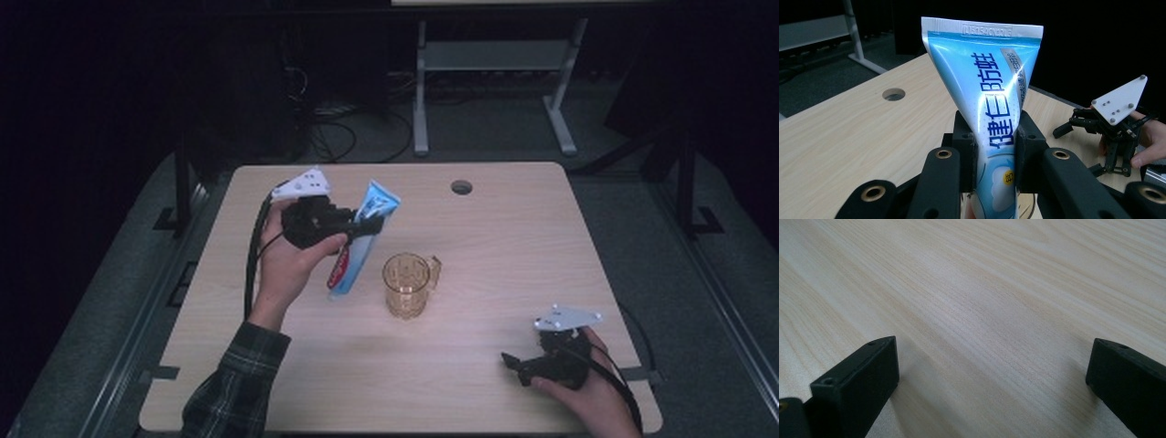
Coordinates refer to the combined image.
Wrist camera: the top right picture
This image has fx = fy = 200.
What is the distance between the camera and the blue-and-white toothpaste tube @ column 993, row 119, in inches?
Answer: 3.3
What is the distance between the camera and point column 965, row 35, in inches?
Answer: 3.7
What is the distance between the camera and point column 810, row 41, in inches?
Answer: 55.4
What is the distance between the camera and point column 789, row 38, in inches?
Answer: 51.4
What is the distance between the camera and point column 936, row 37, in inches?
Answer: 3.6
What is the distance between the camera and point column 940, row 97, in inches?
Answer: 18.2
